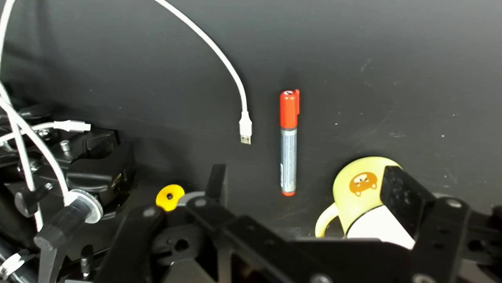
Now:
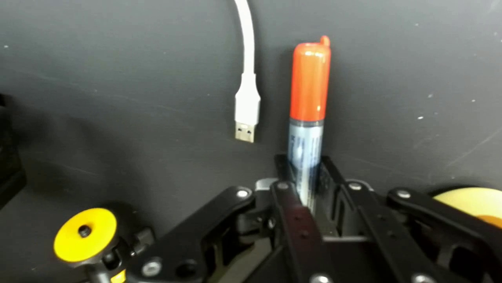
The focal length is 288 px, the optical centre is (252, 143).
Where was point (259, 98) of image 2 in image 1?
[251, 123]
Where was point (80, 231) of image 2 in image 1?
[168, 196]
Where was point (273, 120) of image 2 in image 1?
[260, 131]
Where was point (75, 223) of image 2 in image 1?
[164, 192]
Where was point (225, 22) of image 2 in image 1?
[230, 87]
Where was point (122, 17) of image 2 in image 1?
[178, 89]
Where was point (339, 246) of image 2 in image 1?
on the gripper
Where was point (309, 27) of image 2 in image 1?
[273, 86]
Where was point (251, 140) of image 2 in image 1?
[249, 143]
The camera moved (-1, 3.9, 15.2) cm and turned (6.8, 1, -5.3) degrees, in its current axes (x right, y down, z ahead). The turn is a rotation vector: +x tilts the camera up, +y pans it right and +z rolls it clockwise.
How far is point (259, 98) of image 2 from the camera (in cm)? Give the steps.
Same point in image 1: (251, 123)
Lens distortion: small
Without the rotation = (251, 123) rotated by (-6.8, -1, 5.3) degrees = (246, 157)
Disparity in y = 157 - 98 = 59 px
Pixels from centre = 157 - 143 = 14 px
Depth = (focal length * move down - pixels from centre * move ahead) / disparity = (288 * 3.9 - 14 * 15.2) / 59 = (1123.2 - 212.8) / 59 = 910.4 / 59 = 15.4 cm
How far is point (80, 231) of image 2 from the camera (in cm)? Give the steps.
Same point in image 1: (168, 196)
Lens distortion: small
Without the rotation = (168, 196) rotated by (-6.8, -1, 5.3) degrees = (154, 224)
Disparity in x = 154 - 80 = 74 px
Pixels from centre = 154 - 252 = -98 px
Depth = (focal length * move right - pixels from centre * move ahead) / disparity = (288 * (-1) - (-98) * 15.2) / 74 = (-288 - (-1489.6)) / 74 = 1201.6 / 74 = 16.2 cm
